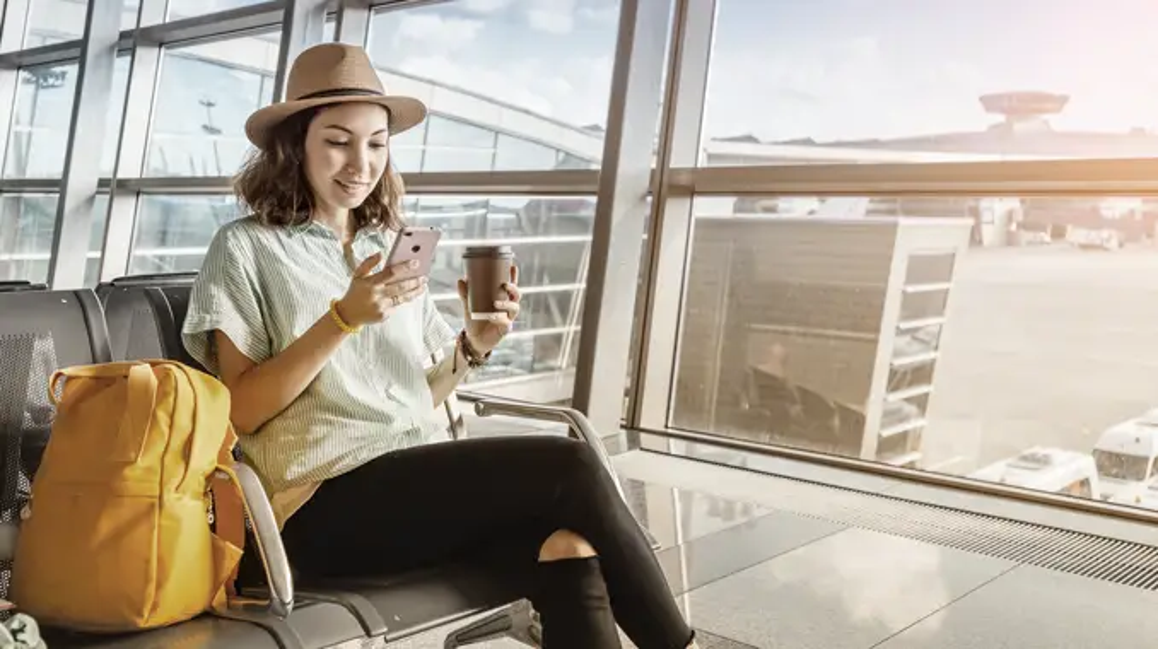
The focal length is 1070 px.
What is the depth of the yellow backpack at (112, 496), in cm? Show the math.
Opposite edges: (126, 361), (126, 631)
Physical size: about 33.8 cm
Size in the image = 631 - 361 = 270 px
Depth = focal length * physical size / size in the image = 1070 * 33.8 / 270 = 133.9 cm
